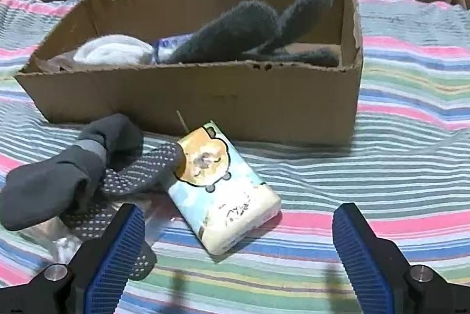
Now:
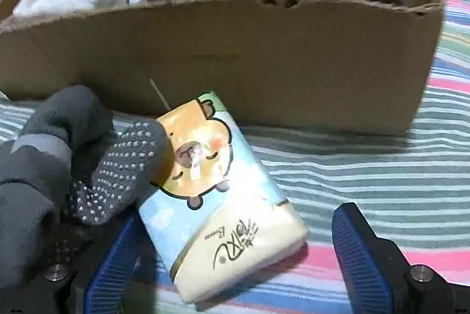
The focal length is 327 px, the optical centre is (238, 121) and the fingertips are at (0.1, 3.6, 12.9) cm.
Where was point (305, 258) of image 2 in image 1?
[281, 221]
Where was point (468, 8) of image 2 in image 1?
[411, 47]
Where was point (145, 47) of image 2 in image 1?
[176, 90]
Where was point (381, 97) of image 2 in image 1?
[325, 122]
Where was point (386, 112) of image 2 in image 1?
[329, 131]
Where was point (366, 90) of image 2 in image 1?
[316, 116]
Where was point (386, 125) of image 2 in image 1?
[331, 139]
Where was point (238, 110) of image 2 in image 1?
[235, 131]
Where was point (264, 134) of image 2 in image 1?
[251, 146]
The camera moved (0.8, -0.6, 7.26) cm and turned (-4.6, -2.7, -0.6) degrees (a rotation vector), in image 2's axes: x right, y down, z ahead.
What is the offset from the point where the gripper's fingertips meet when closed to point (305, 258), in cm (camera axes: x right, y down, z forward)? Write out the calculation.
Match in image 1: (281, 221)
Lens distortion: noticeable, but triangulation still works here
Corrected for the turn = (281, 221) rotated by (4.6, 2.7, 0.6) degrees = (295, 194)
Disparity in y = 194 - 258 = -64 px
Pixels from centre = 194 - 121 = 73 px
Depth = (focal length * move down - pixels from centre * move ahead) / disparity = (327 * (-0.6) - 73 * 7.26) / (-64) = (-196.2 - 529.98) / (-64) = -726.18 / (-64) = 11.3 cm
Right of the camera ~ 2.5 cm
Down from the camera ~ 5.1 cm
Offset = (right, down, depth) - fingertips = (2.5, 5.1, 11.3) - (0.1, 3.6, 12.9) = (2.4, 1.5, -1.6) cm
Is that point where the fingertips would close? maybe
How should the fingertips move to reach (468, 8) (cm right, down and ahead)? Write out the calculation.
Match in image 1: (411, 47)
Lens distortion: too large to triangulate
Estimated depth ~ 18.3 cm
Right of the camera ~ 16.7 cm
Down from the camera ~ -8.2 cm
Offset = (right, down, depth) - fingertips = (16.7, -8.2, 18.3) - (0.1, 3.6, 12.9) = (16.6, -11.8, 5.4) cm
Is that point where the fingertips would close? no
